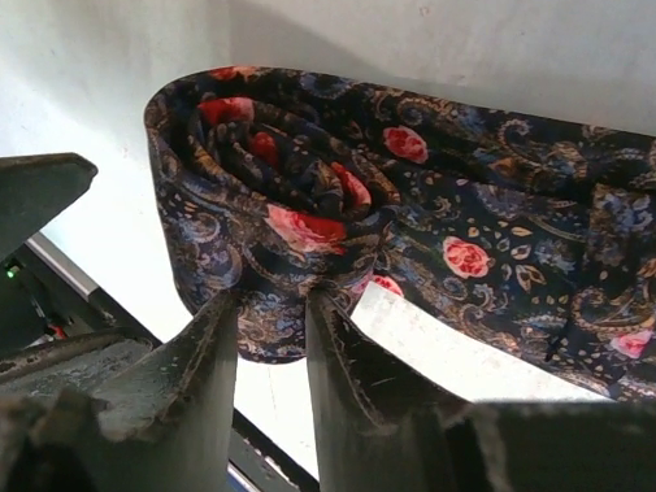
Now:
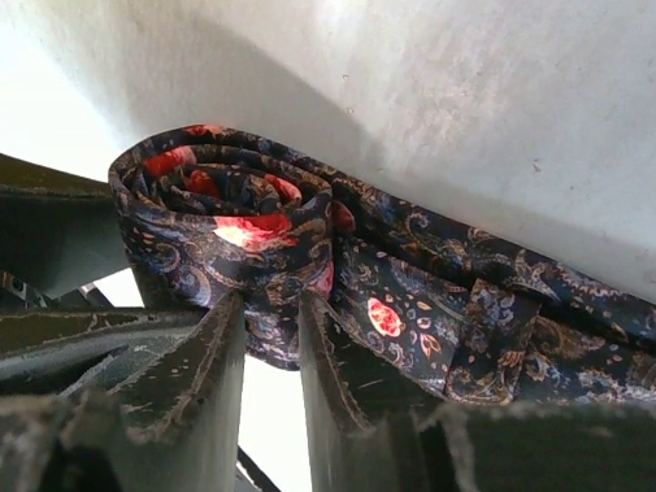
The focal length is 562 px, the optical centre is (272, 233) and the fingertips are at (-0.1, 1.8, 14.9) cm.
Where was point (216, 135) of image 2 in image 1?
[248, 78]
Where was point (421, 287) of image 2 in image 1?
[518, 209]
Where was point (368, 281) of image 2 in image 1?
[446, 216]
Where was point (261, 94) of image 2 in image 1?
[306, 14]
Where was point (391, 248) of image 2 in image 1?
[476, 171]
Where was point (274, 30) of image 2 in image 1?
out of view
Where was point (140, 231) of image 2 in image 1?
[183, 199]
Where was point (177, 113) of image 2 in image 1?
[198, 58]
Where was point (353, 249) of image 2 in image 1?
[426, 182]
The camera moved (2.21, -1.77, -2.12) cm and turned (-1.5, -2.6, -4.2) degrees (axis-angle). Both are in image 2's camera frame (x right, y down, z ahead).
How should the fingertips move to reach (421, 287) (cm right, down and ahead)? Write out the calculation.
Same point in image 1: (518, 209)
Lens distortion: small
Corrected for the turn = (518, 209) rotated by (1.5, 2.6, 4.2) degrees = (551, 213)
Parallax in x = 551 - 421 = 130 px
Pixels from centre = 551 - 272 = 279 px
Depth = (focal length * move right - pixels from centre * move ahead) / parallax = (562 * 2.21 - 279 * (-2.12)) / 130 = (1242.02 - (-591.48)) / 130 = 1833.5 / 130 = 14.1 cm
Right of the camera = (x - centre x) * depth / focal length = (421 - 272) * 14.1 / 562 = 3.7 cm
Down from the camera = (y - centre y) * depth / focal length = (287 - 233) * 14.1 / 562 = 1.4 cm
From the fingertips = (right, down, depth) - fingertips = (3.7, 1.4, 14.1) - (-0.1, 1.8, 14.9) = (3.8, -0.4, -0.8) cm
Between the fingers? maybe
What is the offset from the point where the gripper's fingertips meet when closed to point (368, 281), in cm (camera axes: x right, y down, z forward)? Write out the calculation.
Same point in image 1: (446, 216)
Lens distortion: small
Corrected for the turn = (446, 216) rotated by (1.5, 2.6, 4.2) degrees = (476, 215)
Parallax in x = 476 - 368 = 108 px
Pixels from centre = 476 - 272 = 204 px
Depth = (focal length * move right - pixels from centre * move ahead) / parallax = (562 * 2.21 - 204 * (-2.12)) / 108 = (1242.02 - (-432.48)) / 108 = 1674.5 / 108 = 15.5 cm
Right of the camera = (x - centre x) * depth / focal length = (368 - 272) * 15.5 / 562 = 2.6 cm
Down from the camera = (y - centre y) * depth / focal length = (281 - 233) * 15.5 / 562 = 1.3 cm
From the fingertips = (right, down, depth) - fingertips = (2.6, 1.3, 15.5) - (-0.1, 1.8, 14.9) = (2.7, -0.5, 0.6) cm
Between the fingers? maybe
